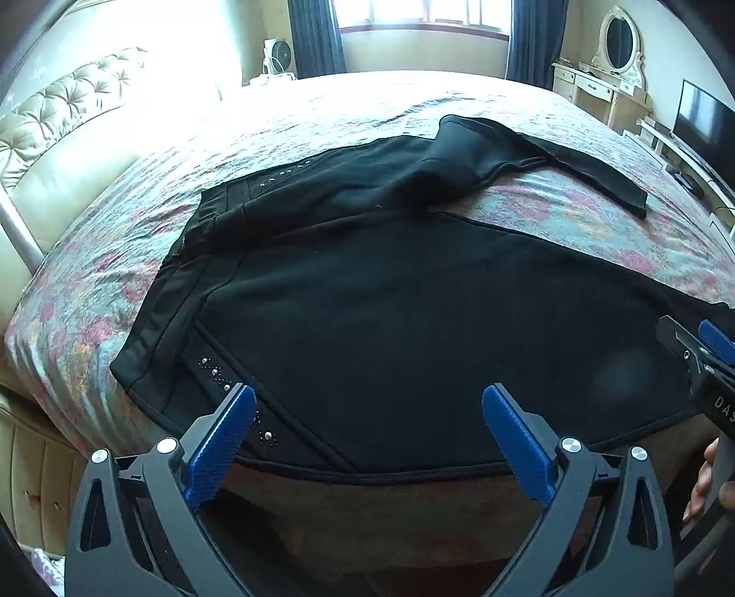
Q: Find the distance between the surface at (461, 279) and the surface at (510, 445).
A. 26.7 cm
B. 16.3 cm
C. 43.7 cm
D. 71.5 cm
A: B. 16.3 cm
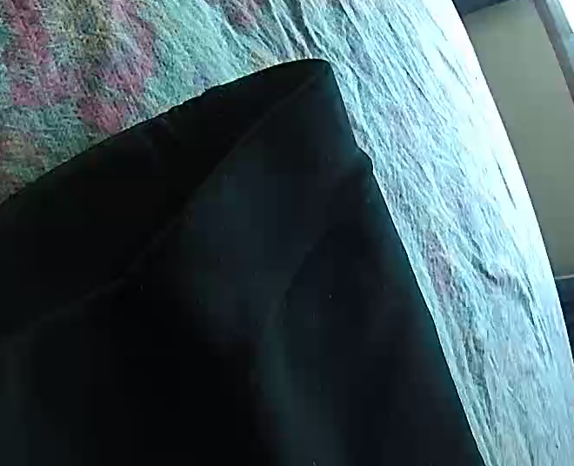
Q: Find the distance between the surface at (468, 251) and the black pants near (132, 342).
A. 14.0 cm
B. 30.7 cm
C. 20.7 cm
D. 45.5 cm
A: D. 45.5 cm
